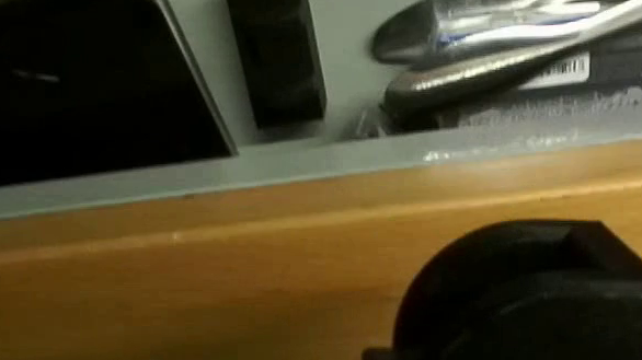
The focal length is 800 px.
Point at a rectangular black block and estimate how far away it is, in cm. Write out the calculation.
Pixel: (278, 42)
Edge pixels: (239, 55), (316, 40)
Size in pixels = sqrt((316 - 239)**2 + (55 - 40)**2) = 78 px
Actual size ~ 3.9 cm
Depth = focal length * actual size / size in pixels = 800 * 3.9 / 78 = 40.0 cm
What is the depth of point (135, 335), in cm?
33.8
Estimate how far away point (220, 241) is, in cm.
31.4
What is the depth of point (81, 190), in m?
0.352
